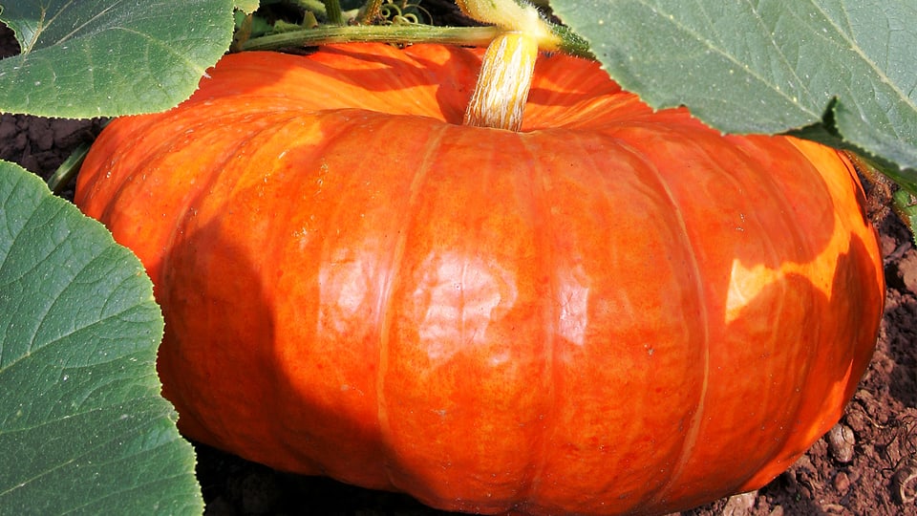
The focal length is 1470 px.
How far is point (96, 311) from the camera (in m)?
0.53
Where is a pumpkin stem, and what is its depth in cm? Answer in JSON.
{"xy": [503, 82], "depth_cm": 63.5}
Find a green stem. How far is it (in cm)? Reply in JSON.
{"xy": [402, 35], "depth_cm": 67.2}
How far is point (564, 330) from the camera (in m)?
0.57
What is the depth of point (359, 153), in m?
0.59
